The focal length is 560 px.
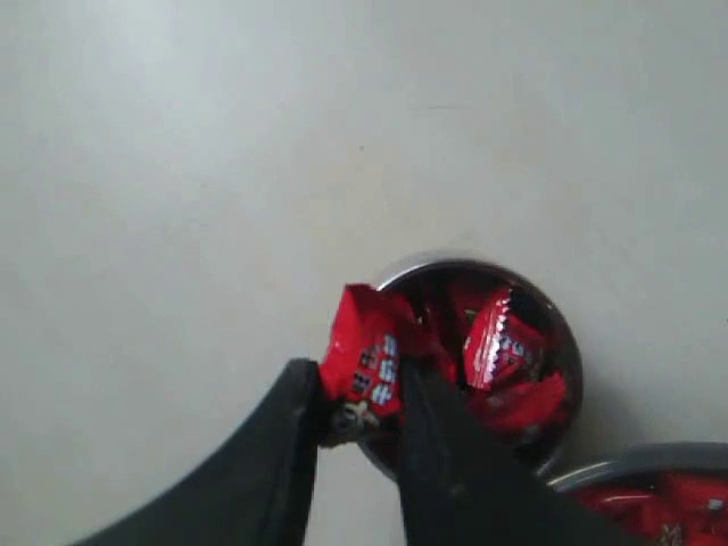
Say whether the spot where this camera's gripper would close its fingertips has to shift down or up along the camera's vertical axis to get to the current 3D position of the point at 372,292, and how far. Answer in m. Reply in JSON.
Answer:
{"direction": "up", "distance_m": 0.023}

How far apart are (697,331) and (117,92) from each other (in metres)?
0.265

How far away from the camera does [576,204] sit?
0.758 feet

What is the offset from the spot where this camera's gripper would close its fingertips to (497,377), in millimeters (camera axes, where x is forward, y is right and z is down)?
(38, 39, 4)

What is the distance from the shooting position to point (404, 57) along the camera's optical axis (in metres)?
0.241

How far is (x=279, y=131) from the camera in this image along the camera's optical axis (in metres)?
0.245

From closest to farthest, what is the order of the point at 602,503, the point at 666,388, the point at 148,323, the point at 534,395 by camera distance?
the point at 534,395, the point at 602,503, the point at 666,388, the point at 148,323

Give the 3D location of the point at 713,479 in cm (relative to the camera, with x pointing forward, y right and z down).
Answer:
(19.4, 12.1, 7.9)

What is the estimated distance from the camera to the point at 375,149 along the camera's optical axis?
240mm

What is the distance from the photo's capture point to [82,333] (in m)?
0.248

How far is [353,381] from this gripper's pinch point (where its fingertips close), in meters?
0.015

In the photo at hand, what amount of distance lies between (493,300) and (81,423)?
19.0 cm

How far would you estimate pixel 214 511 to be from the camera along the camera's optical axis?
0.212 ft

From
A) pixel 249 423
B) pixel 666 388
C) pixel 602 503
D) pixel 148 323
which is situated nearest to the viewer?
pixel 249 423

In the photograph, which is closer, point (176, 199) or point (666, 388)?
point (666, 388)

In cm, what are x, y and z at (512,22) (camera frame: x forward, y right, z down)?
(23.7, 6.3, -9.6)

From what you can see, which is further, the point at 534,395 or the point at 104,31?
the point at 104,31

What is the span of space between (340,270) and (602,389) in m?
0.116

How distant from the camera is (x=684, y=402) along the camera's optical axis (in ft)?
0.732

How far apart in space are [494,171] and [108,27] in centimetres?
18.3

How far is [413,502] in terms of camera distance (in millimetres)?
97

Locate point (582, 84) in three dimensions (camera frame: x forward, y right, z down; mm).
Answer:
(233, 91, -68)

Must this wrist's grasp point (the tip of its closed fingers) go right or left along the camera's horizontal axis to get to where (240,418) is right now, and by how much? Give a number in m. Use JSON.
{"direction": "left", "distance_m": 0.051}

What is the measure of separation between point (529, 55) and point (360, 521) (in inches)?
8.11

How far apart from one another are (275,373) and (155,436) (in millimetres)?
59

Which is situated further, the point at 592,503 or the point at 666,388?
the point at 666,388

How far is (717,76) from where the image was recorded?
228 mm
